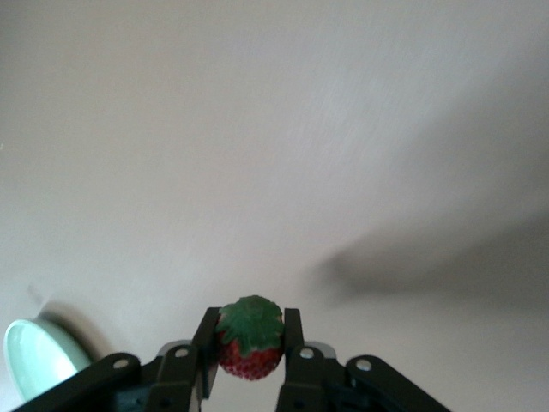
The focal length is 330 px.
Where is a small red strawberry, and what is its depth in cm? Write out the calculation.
Position in the image: (250, 326)
Edges: (246, 297), (255, 380)
Span in pixels = sqrt((255 - 246)^2 + (380 - 297)^2) = 83 px
Actual span: about 3.3 cm
Distance from the camera = focal length * actual span / span in pixels = 330 * 3.3 / 83 = 13.1 cm
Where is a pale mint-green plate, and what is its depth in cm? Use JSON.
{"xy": [43, 355], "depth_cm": 43.6}
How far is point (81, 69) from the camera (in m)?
0.277
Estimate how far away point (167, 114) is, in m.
0.243
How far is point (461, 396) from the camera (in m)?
0.188
